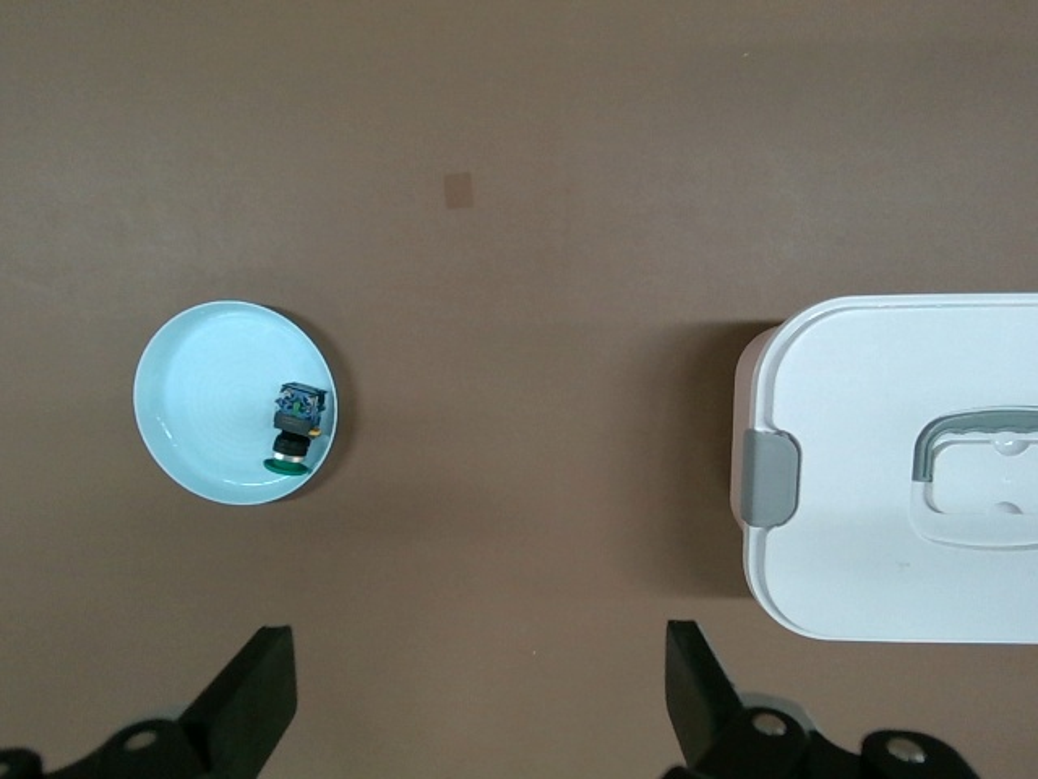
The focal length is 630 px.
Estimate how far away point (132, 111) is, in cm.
54.4
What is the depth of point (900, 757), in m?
0.093
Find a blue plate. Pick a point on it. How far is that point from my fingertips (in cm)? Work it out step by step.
Where the fingertips would meet: pixel (484, 634), depth ≈ 16.4 cm
Blue plate: pixel (195, 404), depth ≈ 57.8 cm
Forward = object depth - fingertip depth = 57.8 - 16.4 = 41.4 cm
Right of the fingertips ≈ -29.4 cm
Down from the fingertips ≈ -5.5 cm
Total distance = √(forward² + right² + down²) = √(41.4² + (-29.4)² + (-5.5)²) = 51.1 cm
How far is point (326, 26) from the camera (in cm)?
52.8
